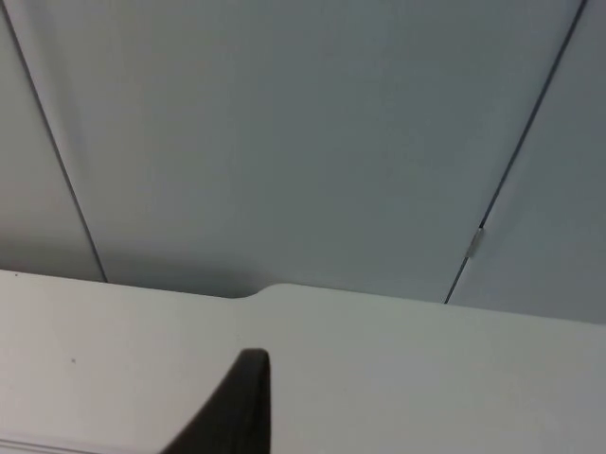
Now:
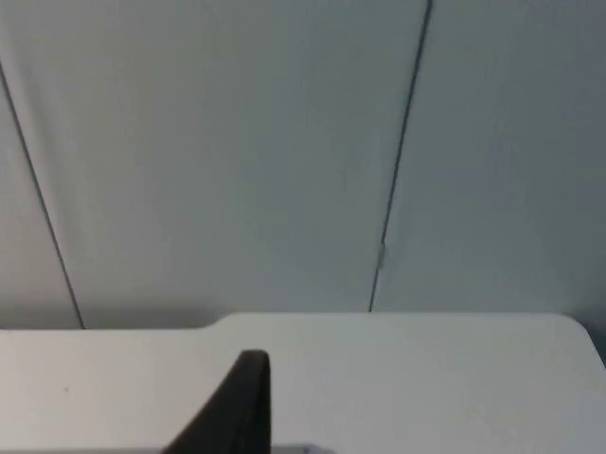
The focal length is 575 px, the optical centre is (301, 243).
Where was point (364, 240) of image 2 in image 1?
[455, 222]
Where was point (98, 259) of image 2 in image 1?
[119, 203]
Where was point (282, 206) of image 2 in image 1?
[354, 169]
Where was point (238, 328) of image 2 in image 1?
[280, 302]
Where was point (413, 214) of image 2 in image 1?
[531, 198]
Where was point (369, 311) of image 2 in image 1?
[444, 302]
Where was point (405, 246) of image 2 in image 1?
[510, 235]
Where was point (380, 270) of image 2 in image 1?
[468, 258]
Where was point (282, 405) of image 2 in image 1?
[323, 412]
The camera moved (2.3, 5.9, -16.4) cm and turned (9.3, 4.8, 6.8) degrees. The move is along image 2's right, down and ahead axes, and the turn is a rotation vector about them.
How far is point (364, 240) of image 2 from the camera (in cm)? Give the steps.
Match in image 1: (455, 222)
Lens distortion: small
Corrected for the turn = (455, 222) rotated by (-9.3, -4.8, -6.8) degrees = (407, 300)
Shift in y = 300 - 240 = 60 px
Pixels from centre = 300 - 243 = 57 px
Depth = (focal length · move down - pixels from centre · move ahead) / shift = (575 · 5.9 - 57 · (-16.4)) / 60 = (3392.5 - (-934.8)) / 60 = 4327.3 / 60 = 72.1 cm
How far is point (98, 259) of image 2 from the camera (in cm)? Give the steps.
Match in image 1: (119, 203)
Lens distortion: small
Corrected for the turn = (119, 203) rotated by (-9.3, -4.8, -6.8) degrees = (65, 322)
Shift in y = 322 - 259 = 63 px
Pixels from centre = 322 - 243 = 79 px
Depth = (focal length · move down - pixels from centre · move ahead) / shift = (575 · 5.9 - 79 · (-16.4)) / 63 = (3392.5 - (-1295.6)) / 63 = 4688.1 / 63 = 74.4 cm
